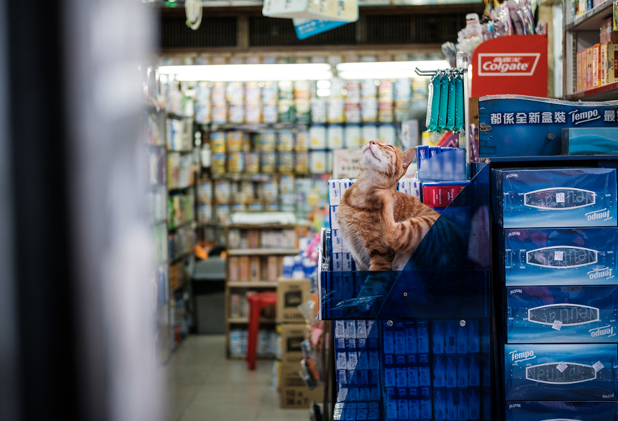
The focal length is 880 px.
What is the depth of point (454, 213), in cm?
223.5
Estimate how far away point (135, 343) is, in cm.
146.4
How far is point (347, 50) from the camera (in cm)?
573.2
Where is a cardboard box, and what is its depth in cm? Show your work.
Pixel: (296, 388)
Edge pixels: (278, 364), (310, 403)
Size in the image = √((310 − 278)² + (403 − 364)²) = 50 px
Actual size ≈ 24.3 cm
Distance from the camera = focal length × actual size / size in the image = 880 × 24.3 / 50 = 427.7 cm
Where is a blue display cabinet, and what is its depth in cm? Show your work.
Pixel: (416, 325)
Edge pixels: (379, 418), (481, 164)
Size in the image = √((481 − 379)² + (418 − 164)²) = 274 px
Actual size ≈ 70.1 cm
Distance from the camera = focal length × actual size / size in the image = 880 × 70.1 / 274 = 225.1 cm
